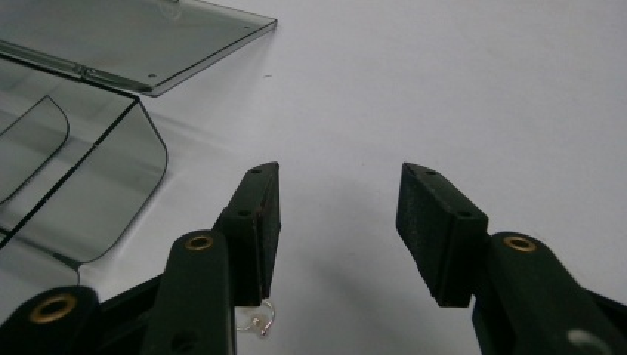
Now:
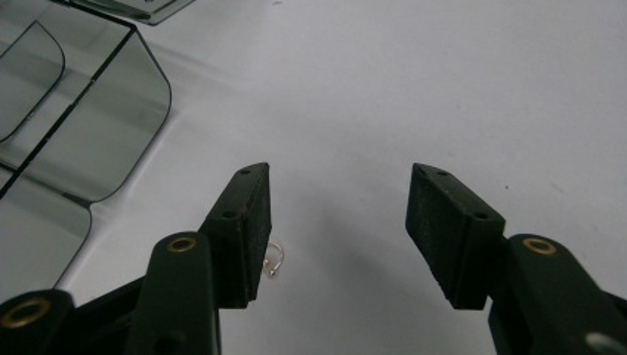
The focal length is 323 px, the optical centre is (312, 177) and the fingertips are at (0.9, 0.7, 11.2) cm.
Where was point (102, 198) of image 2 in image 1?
[92, 259]
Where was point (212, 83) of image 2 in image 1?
[206, 147]
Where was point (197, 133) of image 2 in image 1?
[191, 193]
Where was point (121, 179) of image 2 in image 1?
[113, 240]
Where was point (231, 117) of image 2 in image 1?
[224, 178]
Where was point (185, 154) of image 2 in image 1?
[178, 214]
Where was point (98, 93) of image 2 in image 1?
[98, 158]
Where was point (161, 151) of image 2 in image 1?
[155, 211]
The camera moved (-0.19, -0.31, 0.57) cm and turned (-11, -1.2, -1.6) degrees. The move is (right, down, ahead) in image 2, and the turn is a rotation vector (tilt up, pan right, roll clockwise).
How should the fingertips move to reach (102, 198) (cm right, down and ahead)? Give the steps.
Match in image 1: (92, 259)
Lens distortion: small
Without the rotation = (92, 259) rotated by (11, 1.2, 1.6) degrees = (106, 189)
Shift in y = 189 - 198 = -9 px, too small to triangulate
Depth ≈ 13.5 cm
Right of the camera = (x - centre x) · depth / focal length = (102 - 312) · 13.5 / 323 = -8.8 cm
Down from the camera = (y - centre y) · depth / focal length = (198 - 177) · 13.5 / 323 = 0.9 cm
Offset = (right, down, depth) - fingertips = (-8.8, 0.9, 13.5) - (0.9, 0.7, 11.2) = (-9.7, 0.2, 2.3) cm
Is that point where the fingertips would close? no
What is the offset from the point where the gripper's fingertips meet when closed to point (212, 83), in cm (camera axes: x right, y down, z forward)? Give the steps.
Match in image 1: (206, 147)
Lens distortion: small
Without the rotation = (206, 147) rotated by (11, 1.2, 1.6) degrees = (211, 80)
Shift in y = 80 - 83 = -3 px, too small to triangulate
Depth ≈ 15.6 cm
Right of the camera = (x - centre x) · depth / focal length = (212 - 312) · 15.6 / 323 = -4.8 cm
Down from the camera = (y - centre y) · depth / focal length = (83 - 177) · 15.6 / 323 = -4.5 cm
Offset = (right, down, depth) - fingertips = (-4.8, -4.5, 15.6) - (0.9, 0.7, 11.2) = (-5.7, -5.2, 4.4) cm
Is that point where the fingertips would close? no
